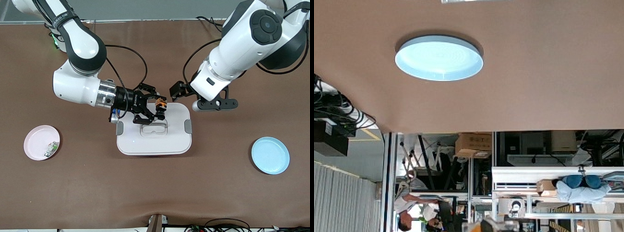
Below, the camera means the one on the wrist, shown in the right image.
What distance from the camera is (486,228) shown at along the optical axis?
13.7 cm

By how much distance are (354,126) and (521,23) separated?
770 mm

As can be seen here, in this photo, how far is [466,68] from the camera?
2.659 ft

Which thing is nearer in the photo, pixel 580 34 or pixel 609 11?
pixel 609 11

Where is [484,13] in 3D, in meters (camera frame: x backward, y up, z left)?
(-0.618, 0.176, -0.026)

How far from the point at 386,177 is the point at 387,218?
151mm

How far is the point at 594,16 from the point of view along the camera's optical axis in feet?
2.056

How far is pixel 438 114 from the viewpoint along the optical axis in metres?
1.169

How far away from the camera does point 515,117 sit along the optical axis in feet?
3.878

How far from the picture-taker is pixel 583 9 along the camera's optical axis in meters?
0.606

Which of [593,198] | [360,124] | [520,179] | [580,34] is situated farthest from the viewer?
[520,179]

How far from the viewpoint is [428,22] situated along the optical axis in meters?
0.647

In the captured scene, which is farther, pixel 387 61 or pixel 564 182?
pixel 564 182

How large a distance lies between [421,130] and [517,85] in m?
0.538

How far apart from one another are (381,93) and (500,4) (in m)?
0.501

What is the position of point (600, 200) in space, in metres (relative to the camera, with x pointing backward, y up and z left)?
(-2.544, -0.609, -0.946)

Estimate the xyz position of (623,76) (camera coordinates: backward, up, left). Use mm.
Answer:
(-867, 95, -374)

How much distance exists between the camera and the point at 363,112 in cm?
113.8

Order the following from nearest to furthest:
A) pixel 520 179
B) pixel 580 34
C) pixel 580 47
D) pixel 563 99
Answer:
pixel 580 34, pixel 580 47, pixel 563 99, pixel 520 179

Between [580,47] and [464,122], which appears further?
[464,122]

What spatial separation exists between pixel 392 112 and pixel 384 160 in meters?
0.293

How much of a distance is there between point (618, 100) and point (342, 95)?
2.586 ft

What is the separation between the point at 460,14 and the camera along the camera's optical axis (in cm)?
62.1
